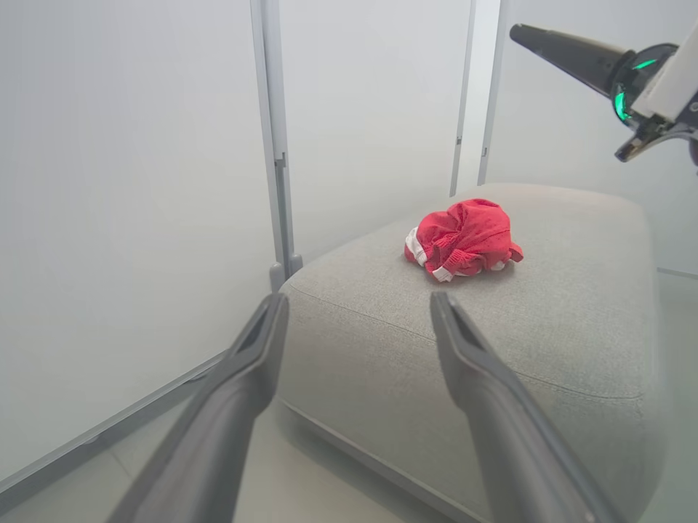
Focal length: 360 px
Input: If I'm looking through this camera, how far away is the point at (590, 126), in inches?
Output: roughly 43.9 in
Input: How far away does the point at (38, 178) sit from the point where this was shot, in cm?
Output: roughly 47.3 cm
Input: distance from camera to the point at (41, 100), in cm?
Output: roughly 45.2 cm
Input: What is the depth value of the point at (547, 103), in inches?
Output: roughly 46.5 in
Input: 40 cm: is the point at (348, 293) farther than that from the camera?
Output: yes
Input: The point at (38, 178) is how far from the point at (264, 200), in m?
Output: roughly 0.406 m
